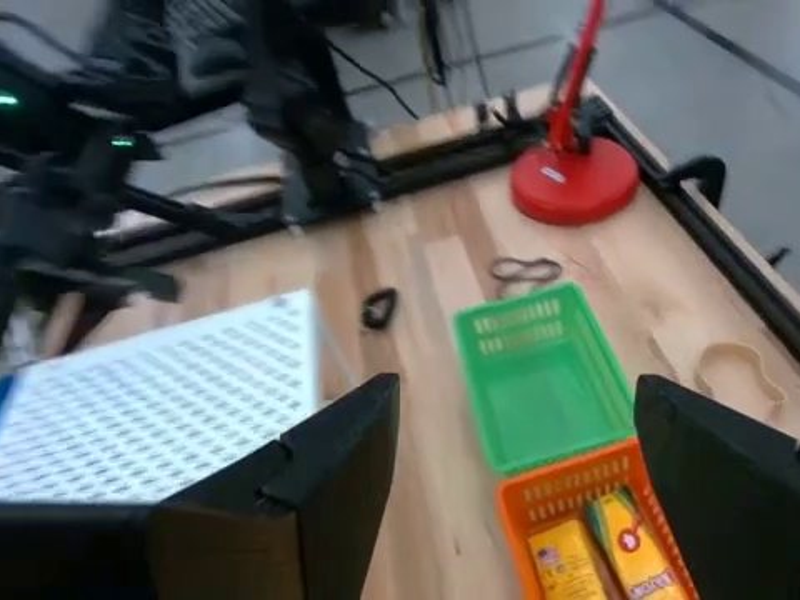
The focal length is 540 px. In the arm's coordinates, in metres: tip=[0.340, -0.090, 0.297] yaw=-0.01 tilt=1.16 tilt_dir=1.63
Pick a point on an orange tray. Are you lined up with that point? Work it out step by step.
Orange tray: pixel (545, 494)
Going straight down, the gripper lands: below the picture
Offset right in the picture ≈ 0.002 m
Offset up in the picture ≈ 0.109 m
Picture right, in the arm's axes = (cos(yaw), sin(yaw)) = (cos(-0.01), sin(-0.01)) = (1.000, -0.010)
Picture up, in the arm's axes = (-sin(yaw), cos(yaw)) = (0.010, 1.000)
Move = offset right × picture right + offset up × picture up = 0.002 × (1.000, -0.010) + 0.109 × (0.010, 1.000) = (0.003, 0.109) m
Goal = tip + move = (0.340, -0.090) + (0.003, 0.109) = (0.343, 0.019) m
Distance to move = √(0.003² + 0.109²) = 0.109 m
Lined up (within 0.02 m)? 0.109 ≥ 0.02, so no
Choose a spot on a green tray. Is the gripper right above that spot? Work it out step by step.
Green tray: pixel (545, 380)
Going straight down, the gripper lands: below the picture
Offset right in the picture ≈ 0.012 m
Offset up in the picture ≈ 0.225 m
Picture right, in the arm's axes = (cos(yaw), sin(yaw)) = (cos(-0.01), sin(-0.01)) = (1.000, -0.010)
Picture up, in the arm's axes = (-sin(yaw), cos(yaw)) = (0.010, 1.000)
Move = offset right × picture right + offset up × picture up = 0.012 × (1.000, -0.010) + 0.225 × (0.010, 1.000) = (0.014, 0.225) m
Goal = tip + move = (0.340, -0.090) + (0.014, 0.225) = (0.354, 0.135) m
Distance to move = √(0.014² + 0.225²) = 0.225 m
Lined up (within 0.02 m)? 0.225 ≥ 0.02, so no
